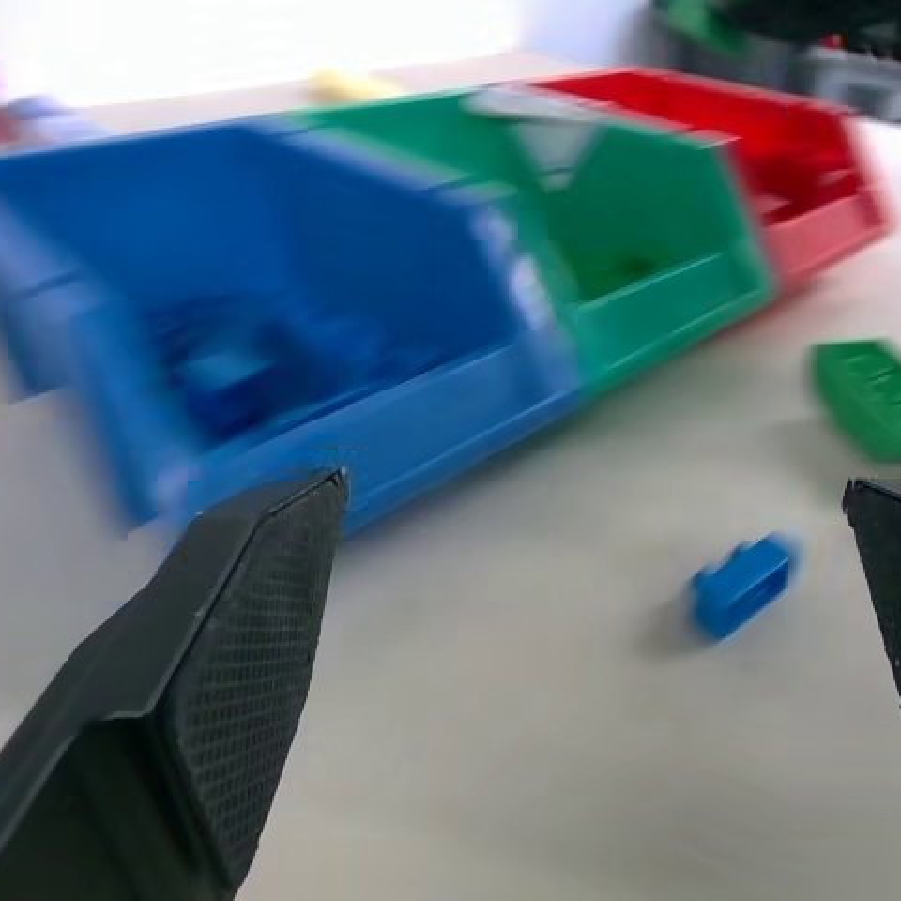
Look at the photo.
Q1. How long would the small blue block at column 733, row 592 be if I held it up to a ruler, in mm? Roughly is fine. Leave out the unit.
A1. 32

